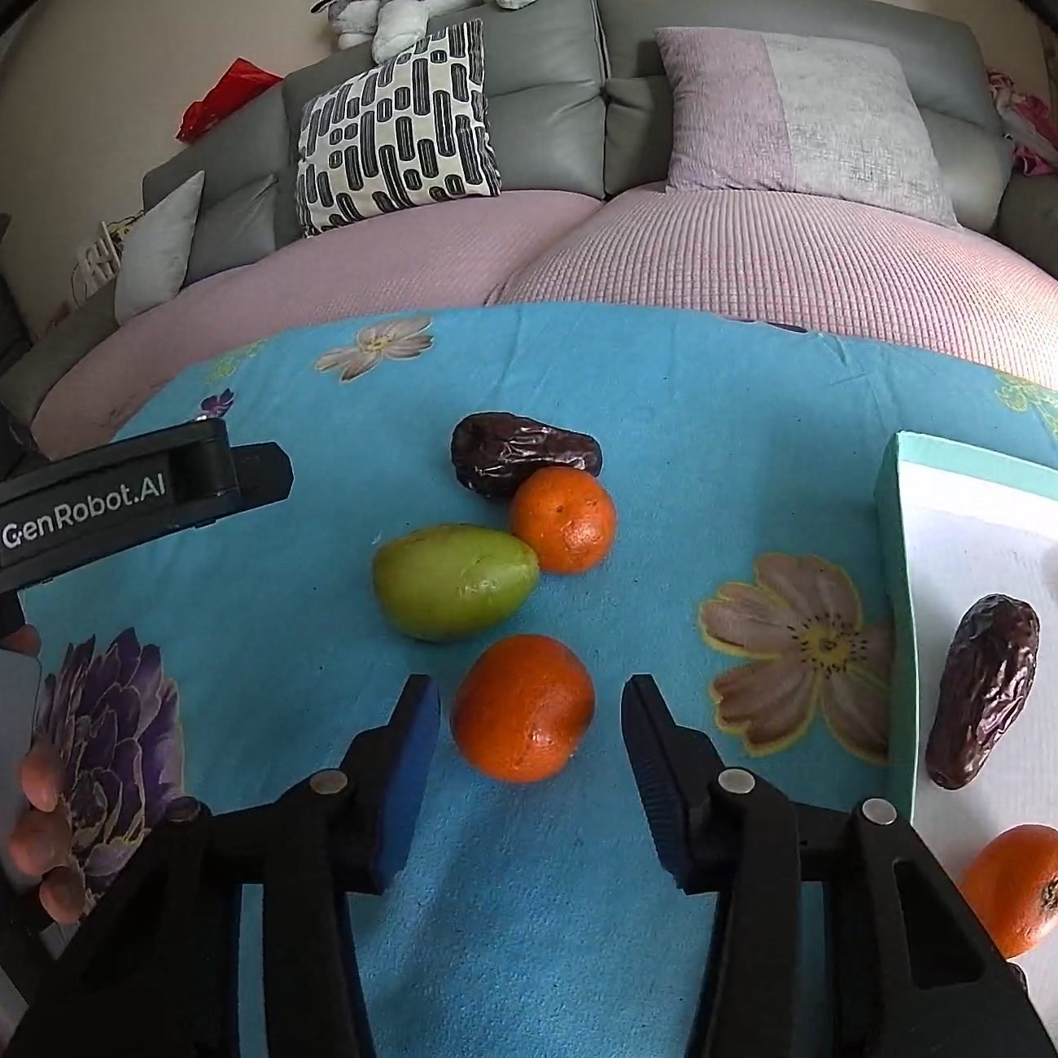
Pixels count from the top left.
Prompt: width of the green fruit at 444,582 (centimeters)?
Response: 3.5 cm

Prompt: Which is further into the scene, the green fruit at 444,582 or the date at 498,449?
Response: The date

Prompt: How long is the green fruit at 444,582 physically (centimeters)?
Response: 5.0 cm

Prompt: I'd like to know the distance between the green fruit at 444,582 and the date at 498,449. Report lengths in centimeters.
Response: 5.5 cm

